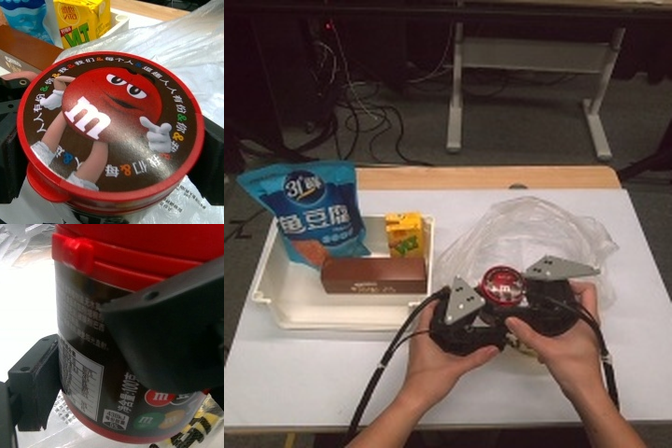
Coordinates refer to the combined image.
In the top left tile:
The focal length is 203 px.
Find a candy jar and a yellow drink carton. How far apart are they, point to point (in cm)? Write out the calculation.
Candy jar: pixel (109, 126), depth: about 7.4 cm
Yellow drink carton: pixel (80, 18), depth: about 25.6 cm
Gap in the image plane: about 12.6 cm
Depth gap = 25.6 - 7.4 = 18.2 cm
Total distance = sqrt(gap in the image plane^2 + depth gap^2) = sqrt(12.6^2 + 18.2^2) = 22.1 cm
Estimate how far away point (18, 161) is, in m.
0.078
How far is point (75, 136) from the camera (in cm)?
7.2
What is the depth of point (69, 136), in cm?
7.2
